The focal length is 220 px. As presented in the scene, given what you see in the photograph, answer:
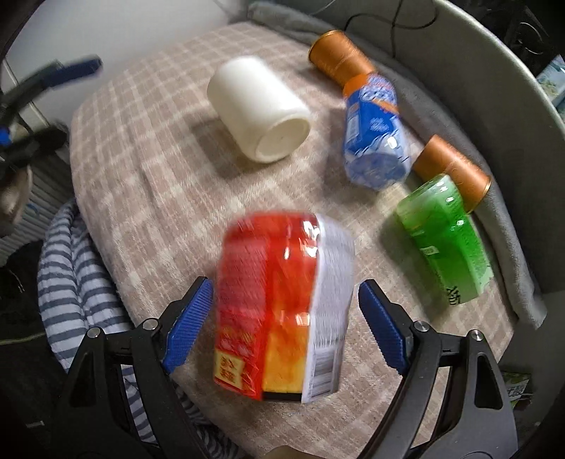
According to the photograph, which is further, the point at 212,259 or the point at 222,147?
the point at 222,147

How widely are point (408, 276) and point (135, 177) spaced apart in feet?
1.00

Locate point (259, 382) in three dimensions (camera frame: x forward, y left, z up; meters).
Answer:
(0.085, 0.012, -0.078)

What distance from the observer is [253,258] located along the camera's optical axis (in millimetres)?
105

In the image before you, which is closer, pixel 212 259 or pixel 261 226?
pixel 261 226

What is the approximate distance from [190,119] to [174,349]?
0.24 meters

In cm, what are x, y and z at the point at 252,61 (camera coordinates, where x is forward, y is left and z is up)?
(16.8, 3.0, 15.8)

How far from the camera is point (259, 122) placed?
15.6 centimetres

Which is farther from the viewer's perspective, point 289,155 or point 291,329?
point 289,155

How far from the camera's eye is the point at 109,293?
0.549ft

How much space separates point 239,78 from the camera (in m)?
0.16

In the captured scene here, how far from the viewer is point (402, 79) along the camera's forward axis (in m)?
0.23

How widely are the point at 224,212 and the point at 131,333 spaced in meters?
0.14

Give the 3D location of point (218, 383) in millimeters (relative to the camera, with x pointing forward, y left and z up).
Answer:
(96, 37, -92)

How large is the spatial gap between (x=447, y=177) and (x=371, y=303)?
0.14 m

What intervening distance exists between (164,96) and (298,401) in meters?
0.36

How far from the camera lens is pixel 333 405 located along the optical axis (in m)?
0.14

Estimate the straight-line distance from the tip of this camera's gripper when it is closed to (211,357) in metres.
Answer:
0.10

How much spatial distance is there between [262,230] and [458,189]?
0.20m

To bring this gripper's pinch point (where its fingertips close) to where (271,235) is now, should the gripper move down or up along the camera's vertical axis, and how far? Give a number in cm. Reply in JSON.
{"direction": "up", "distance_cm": 3.1}

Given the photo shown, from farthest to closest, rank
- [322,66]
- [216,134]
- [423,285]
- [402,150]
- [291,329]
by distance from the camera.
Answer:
[322,66]
[216,134]
[423,285]
[402,150]
[291,329]

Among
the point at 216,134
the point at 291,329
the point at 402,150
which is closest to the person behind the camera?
the point at 291,329

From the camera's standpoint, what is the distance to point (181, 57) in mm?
275

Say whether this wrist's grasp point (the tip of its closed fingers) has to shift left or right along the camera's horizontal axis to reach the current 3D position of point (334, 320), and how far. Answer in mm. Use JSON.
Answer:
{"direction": "right", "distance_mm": 24}

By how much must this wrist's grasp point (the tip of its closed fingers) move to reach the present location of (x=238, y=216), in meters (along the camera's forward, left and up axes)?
(0.062, 0.041, 0.042)

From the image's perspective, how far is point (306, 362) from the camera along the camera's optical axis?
0.09m

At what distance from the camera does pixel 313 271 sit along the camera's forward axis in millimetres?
98
